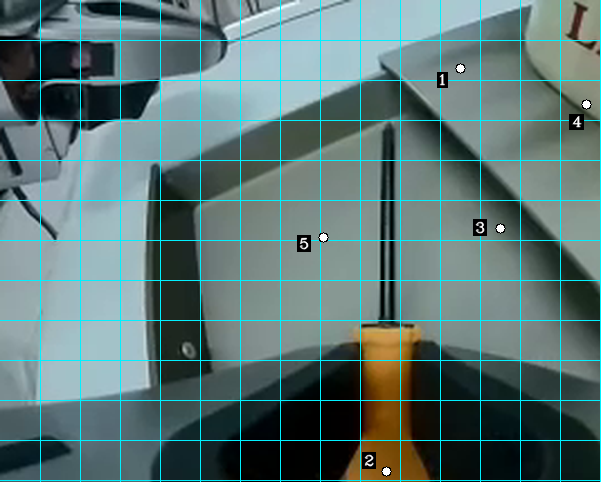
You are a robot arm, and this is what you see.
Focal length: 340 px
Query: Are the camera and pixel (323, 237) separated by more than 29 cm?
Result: no
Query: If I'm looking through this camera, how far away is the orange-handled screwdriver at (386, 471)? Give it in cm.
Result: It's about 11.1 cm away.
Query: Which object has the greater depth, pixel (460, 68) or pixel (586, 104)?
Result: Pixel (460, 68).
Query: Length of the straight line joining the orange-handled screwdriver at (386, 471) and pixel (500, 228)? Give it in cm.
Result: It's about 11.0 cm.
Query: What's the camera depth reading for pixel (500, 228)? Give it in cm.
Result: About 13.6 cm.
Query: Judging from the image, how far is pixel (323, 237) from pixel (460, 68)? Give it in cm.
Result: It's about 10.9 cm.
